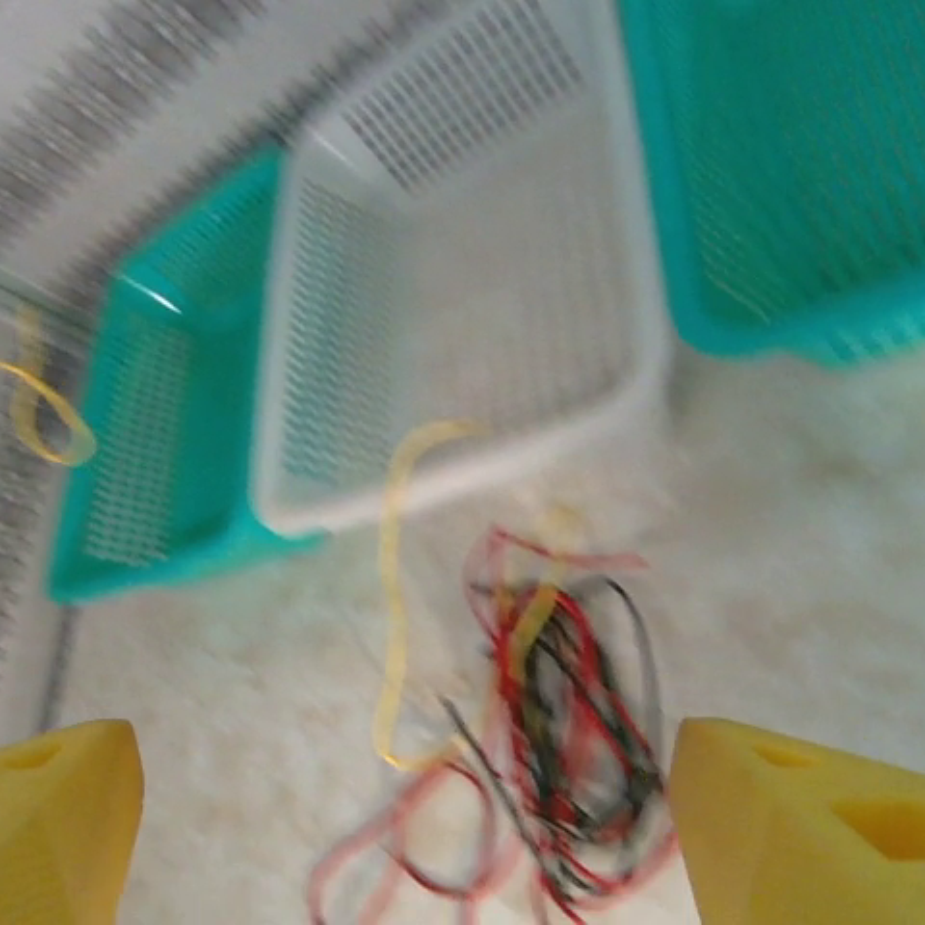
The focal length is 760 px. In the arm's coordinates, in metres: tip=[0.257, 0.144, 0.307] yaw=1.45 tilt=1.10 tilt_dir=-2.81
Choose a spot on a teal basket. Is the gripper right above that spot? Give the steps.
Teal basket: at (831, 139)
Going straight down, the gripper lands at: (900, 824)
Offset right in the picture ≈ 0.059 m, ignoring height (the point only appears left of the landing spot because of the viewpoint)
Offset up in the picture ≈ 0.334 m
Picture right, in the arm's axes = (cos(yaw), sin(yaw)) = (cos(1.45), sin(1.45)) = (0.121, 0.993)
Picture up, in the arm's axes = (-sin(yaw), cos(yaw)) = (-0.993, 0.121)
Move = offset right × picture right + offset up × picture up = 0.059 × (0.121, 0.993) + 0.334 × (-0.993, 0.121) = (-0.325, 0.099) m
Target = tip + move = (0.257, 0.144) + (-0.325, 0.099) = (-0.068, 0.243) m
Length of the move = √((-0.325)² + 0.099²) = 0.340 m
Lined up (within 0.02 m)? 0.340 ≥ 0.02, so no
